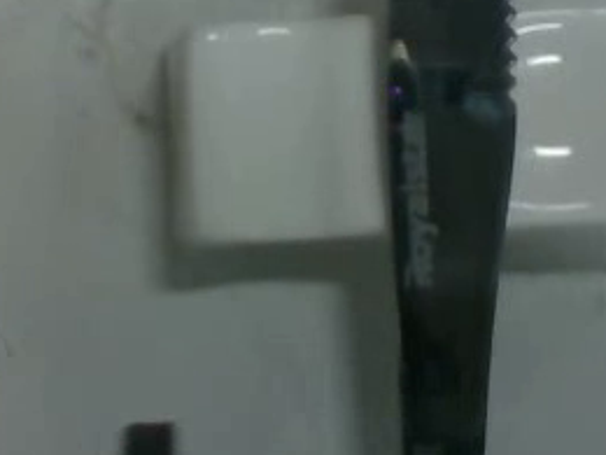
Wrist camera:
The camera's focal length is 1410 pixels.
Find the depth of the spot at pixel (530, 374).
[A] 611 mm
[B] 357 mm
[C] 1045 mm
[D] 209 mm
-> [D]
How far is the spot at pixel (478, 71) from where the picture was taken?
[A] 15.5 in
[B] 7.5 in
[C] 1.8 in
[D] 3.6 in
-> [B]
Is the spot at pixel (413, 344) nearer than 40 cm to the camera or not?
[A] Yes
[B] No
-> [A]
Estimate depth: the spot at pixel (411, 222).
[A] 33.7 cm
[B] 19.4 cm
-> [B]
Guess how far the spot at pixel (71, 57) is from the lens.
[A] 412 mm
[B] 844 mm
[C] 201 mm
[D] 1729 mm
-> [C]
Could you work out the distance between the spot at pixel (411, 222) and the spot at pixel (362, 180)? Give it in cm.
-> 0.9 cm
